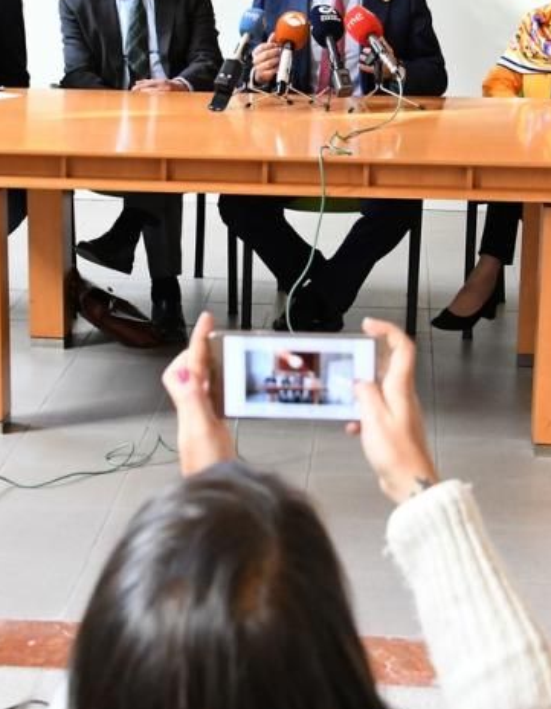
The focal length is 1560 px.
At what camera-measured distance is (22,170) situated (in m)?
3.39

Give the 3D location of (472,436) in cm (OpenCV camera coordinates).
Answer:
(46, 19, 363)

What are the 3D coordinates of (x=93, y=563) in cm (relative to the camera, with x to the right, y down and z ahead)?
(-34, 39, 292)

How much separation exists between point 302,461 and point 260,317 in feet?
3.66

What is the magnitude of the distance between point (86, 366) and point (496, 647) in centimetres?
306

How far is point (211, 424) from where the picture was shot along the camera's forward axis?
131cm

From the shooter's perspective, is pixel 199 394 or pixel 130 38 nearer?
pixel 199 394

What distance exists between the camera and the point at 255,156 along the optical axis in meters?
3.31

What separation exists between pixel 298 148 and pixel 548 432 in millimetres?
843

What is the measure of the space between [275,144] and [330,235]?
7.40ft

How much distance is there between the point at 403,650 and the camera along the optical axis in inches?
102

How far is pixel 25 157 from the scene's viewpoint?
11.1 feet

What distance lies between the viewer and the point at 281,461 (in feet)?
11.4

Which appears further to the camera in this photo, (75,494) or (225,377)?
(75,494)

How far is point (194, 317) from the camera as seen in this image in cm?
466

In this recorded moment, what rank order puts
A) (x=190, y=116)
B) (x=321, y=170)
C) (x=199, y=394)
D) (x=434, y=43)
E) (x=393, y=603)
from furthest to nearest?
1. (x=434, y=43)
2. (x=190, y=116)
3. (x=321, y=170)
4. (x=393, y=603)
5. (x=199, y=394)

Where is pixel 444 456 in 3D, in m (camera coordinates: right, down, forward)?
(0.38, 0.23, 3.51)

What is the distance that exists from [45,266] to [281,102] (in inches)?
30.5

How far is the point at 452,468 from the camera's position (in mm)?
3440

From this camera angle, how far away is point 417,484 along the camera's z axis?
1208 millimetres

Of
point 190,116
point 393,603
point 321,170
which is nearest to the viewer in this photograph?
point 393,603

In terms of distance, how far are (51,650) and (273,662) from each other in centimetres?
180

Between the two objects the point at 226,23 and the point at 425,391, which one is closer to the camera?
the point at 425,391
